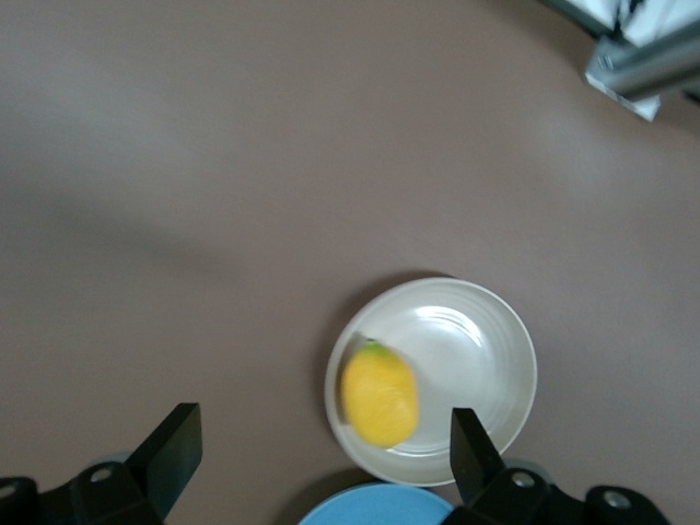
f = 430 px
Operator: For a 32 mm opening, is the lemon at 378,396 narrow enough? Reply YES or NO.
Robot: NO.
